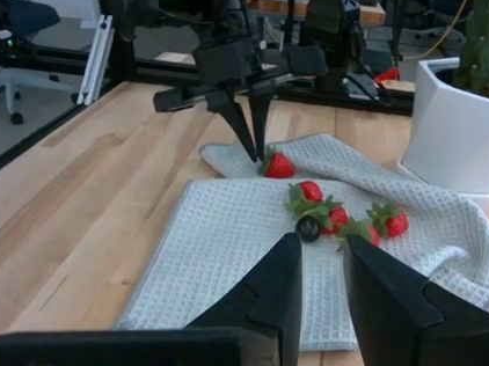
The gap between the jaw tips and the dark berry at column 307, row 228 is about 249 mm.
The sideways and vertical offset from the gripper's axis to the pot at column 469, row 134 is 161 mm right and 28 mm down.
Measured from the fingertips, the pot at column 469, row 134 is 315 mm away.
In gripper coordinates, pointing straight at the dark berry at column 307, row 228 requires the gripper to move down.
